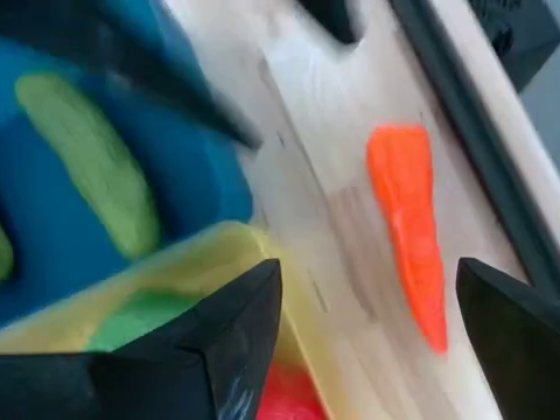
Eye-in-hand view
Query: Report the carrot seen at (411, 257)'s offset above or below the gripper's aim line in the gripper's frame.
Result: You'd move 2.0 in down.
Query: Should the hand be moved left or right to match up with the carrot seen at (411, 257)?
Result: From what I can see, right.
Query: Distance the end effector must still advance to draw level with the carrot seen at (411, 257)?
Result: 4.2 in along the approach axis.
